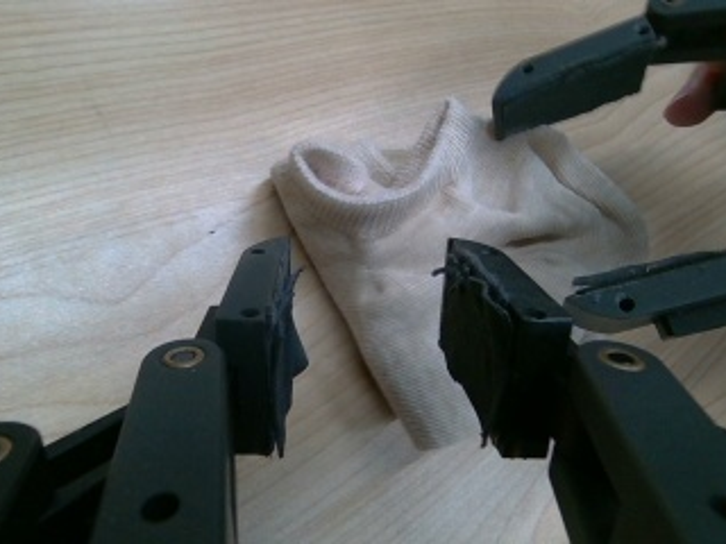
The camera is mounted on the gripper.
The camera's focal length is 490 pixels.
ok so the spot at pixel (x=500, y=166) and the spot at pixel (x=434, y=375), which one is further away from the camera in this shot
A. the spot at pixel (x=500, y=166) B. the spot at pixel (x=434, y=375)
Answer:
A
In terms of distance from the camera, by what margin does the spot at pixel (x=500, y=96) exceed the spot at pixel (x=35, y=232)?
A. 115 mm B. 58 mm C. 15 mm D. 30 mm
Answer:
D
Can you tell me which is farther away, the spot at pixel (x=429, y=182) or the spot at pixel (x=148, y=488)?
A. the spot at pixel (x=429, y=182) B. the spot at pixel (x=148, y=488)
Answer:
A
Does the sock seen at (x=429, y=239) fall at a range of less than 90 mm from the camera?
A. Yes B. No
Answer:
B
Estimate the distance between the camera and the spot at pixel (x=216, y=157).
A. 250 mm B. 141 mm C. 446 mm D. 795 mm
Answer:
B
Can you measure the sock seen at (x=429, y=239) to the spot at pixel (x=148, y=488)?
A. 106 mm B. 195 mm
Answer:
A
